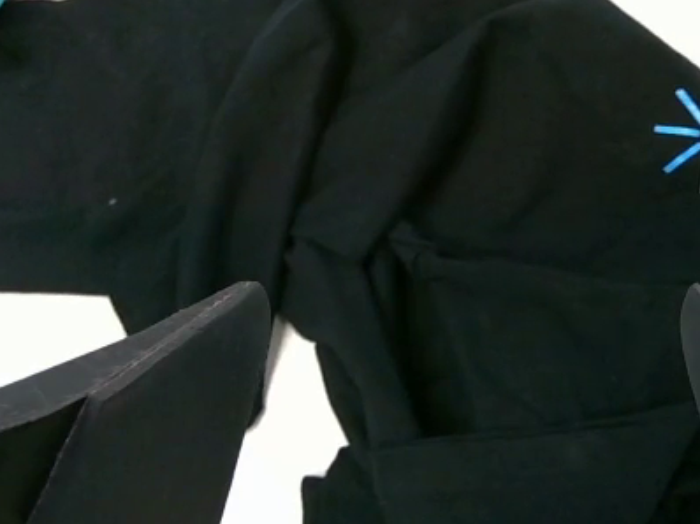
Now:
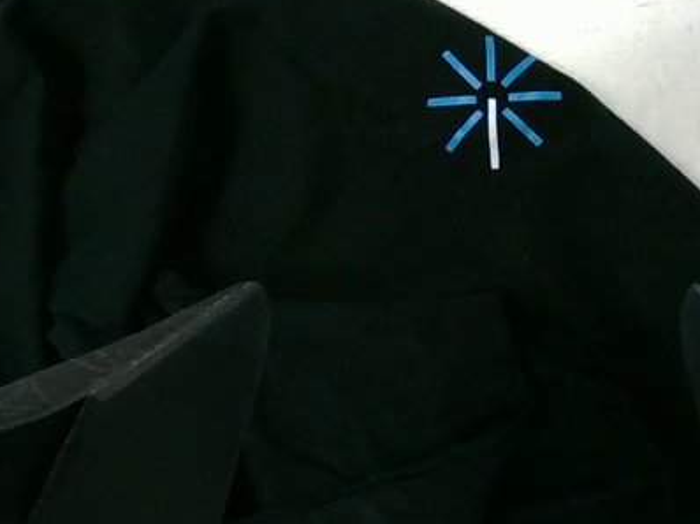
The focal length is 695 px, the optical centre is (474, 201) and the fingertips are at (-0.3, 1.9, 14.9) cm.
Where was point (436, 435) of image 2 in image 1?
[635, 398]
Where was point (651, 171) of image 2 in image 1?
out of view
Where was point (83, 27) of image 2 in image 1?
[374, 10]
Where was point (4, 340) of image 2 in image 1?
[237, 254]
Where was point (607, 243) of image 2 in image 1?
out of view
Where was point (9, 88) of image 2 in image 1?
[305, 46]
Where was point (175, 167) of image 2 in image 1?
[432, 137]
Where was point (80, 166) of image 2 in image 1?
[342, 121]
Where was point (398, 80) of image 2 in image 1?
[632, 105]
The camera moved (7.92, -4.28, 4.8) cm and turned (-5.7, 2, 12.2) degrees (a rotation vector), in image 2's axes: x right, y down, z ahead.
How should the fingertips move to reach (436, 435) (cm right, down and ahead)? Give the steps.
In image 1: (635, 398)
Lens distortion: small
Corrected for the turn = (635, 398) rotated by (5.7, -2, -12.2) degrees = (636, 290)
Disparity in x = 636 − 436 = 200 px
Pixels from centre = 636 − 474 = 162 px
Depth = (focal length × move right − pixels from centre × move ahead) / disparity = (695 × 7.92 − 162 × 4.8) / 200 = (5504.4 − 777.6) / 200 = 4726.8 / 200 = 23.6 cm
Right of the camera = (x − centre x) × depth / focal length = (436 − 474) × 23.6 / 695 = -1.3 cm
Down from the camera = (y − centre y) × depth / focal length = (435 − 201) × 23.6 / 695 = 7.9 cm
Offset = (right, down, depth) − fingertips = (-1.3, 7.9, 23.6) − (-0.3, 1.9, 14.9) = (-1.0, 6.0, 8.7) cm
Would closing now pinch that exact spot? no
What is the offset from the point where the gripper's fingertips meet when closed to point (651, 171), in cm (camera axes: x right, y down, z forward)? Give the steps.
In image 1: out of view, so can't triangulate
Depth by eye ≈ 24.7 cm
Right of the camera = (x − centre x) × depth / focal length = (651 − 474) × 24.7 / 695 = 6.3 cm
Down from the camera = (y − centre y) × depth / focal length = (171 − 201) × 24.7 / 695 = -1.1 cm
Offset = (right, down, depth) − fingertips = (6.3, -1.1, 24.7) − (-0.3, 1.9, 14.9) = (6.6, -3.0, 9.8) cm
Would closing now pinch that exact spot? no
